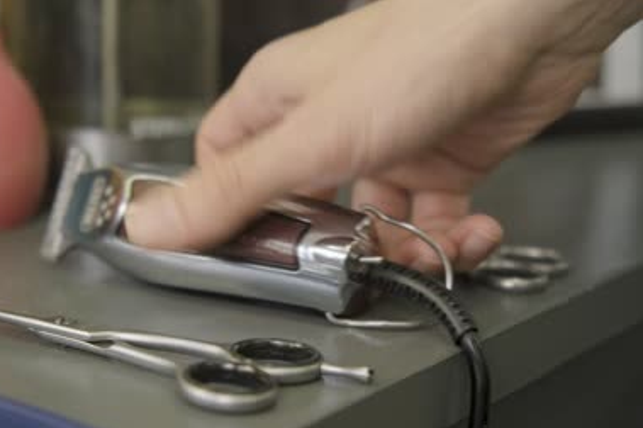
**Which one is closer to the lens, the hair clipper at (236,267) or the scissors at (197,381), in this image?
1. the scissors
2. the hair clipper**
1

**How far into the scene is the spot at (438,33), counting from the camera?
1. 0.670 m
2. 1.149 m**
1

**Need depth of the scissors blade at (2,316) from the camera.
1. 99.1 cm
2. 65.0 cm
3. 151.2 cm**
2

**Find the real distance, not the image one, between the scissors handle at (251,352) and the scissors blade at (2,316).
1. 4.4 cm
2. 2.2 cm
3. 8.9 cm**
3

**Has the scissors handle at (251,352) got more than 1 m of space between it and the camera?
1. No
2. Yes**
1

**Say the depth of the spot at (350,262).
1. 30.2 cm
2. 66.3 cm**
2

